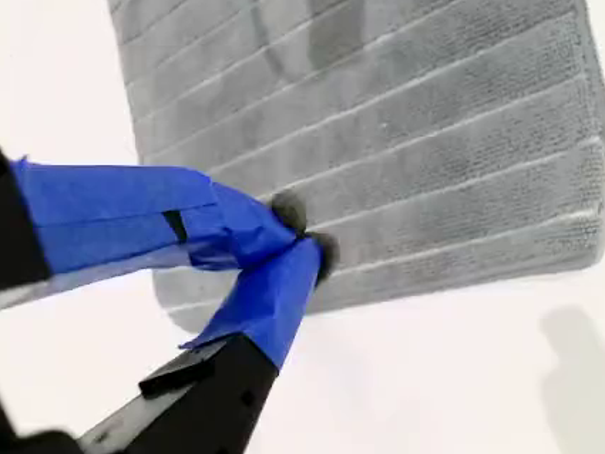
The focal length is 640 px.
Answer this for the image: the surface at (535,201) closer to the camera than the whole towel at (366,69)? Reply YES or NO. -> YES
